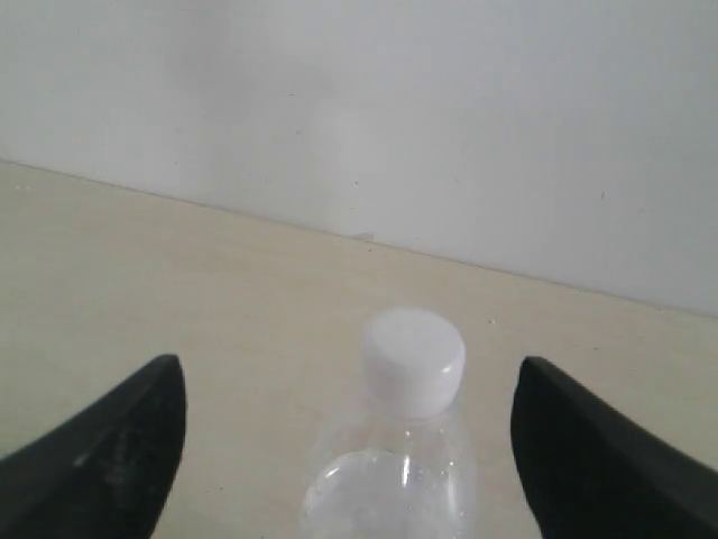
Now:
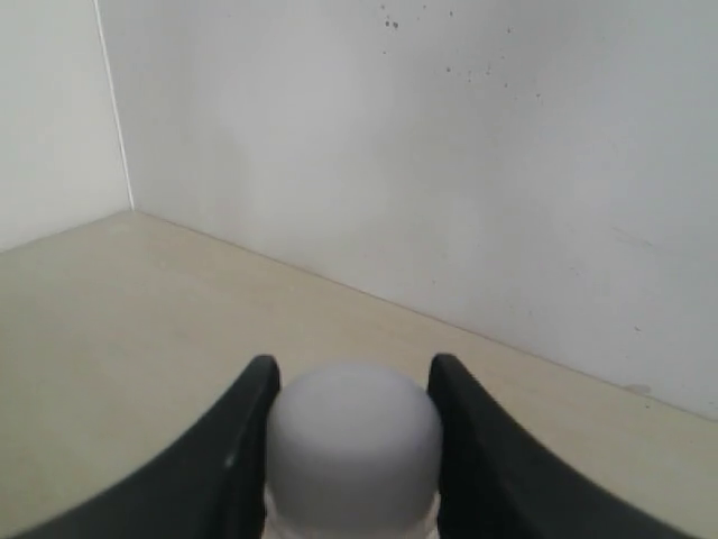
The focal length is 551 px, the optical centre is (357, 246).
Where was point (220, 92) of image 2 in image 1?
out of view
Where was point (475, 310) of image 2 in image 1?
[217, 187]
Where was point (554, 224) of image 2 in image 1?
[273, 87]
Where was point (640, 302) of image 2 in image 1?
[354, 158]
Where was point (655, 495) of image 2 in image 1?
[364, 321]
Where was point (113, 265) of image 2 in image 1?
out of view
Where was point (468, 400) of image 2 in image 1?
on the gripper
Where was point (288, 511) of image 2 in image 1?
moved
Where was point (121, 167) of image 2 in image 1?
out of view
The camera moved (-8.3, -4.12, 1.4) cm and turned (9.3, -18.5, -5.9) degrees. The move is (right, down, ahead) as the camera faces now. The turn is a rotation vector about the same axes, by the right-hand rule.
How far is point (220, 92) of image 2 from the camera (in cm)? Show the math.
Same point in image 1: out of view, so can't triangulate
Estimated depth: about 75.8 cm
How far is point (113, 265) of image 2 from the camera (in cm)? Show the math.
Same point in image 1: out of view, so can't triangulate
Estimated depth: about 79.8 cm
